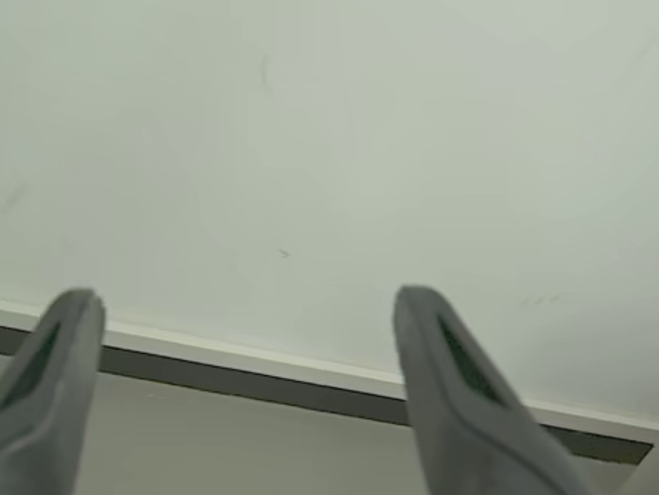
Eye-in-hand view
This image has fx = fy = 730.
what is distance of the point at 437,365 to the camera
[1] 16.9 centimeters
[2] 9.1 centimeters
2
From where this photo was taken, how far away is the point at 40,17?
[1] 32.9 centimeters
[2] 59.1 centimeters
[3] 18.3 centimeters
2
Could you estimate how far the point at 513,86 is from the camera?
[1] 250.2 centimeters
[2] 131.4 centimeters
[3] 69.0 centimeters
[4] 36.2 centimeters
3
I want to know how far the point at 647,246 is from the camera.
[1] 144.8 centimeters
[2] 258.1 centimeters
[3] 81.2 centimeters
3
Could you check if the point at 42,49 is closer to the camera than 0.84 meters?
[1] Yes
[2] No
1
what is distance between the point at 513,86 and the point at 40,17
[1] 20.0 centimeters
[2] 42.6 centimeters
2
